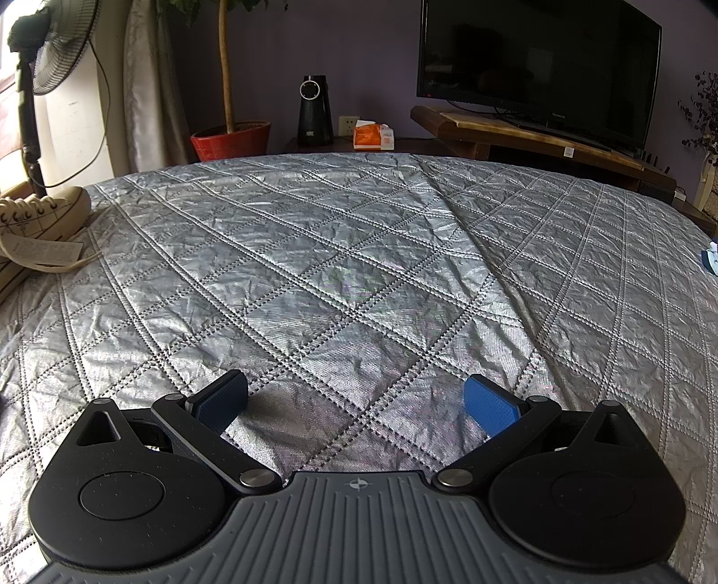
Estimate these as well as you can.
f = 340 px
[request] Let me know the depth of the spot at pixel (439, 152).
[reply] 101.3 cm
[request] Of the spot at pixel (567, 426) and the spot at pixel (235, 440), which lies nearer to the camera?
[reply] the spot at pixel (567, 426)
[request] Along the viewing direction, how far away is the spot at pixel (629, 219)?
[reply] 36.7 cm
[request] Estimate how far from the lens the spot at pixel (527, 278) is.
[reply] 23.2 cm
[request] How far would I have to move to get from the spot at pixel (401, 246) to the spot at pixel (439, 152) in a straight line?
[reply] 90.5 cm
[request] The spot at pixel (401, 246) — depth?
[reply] 26.2 cm
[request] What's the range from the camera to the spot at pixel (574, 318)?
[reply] 19.7 cm
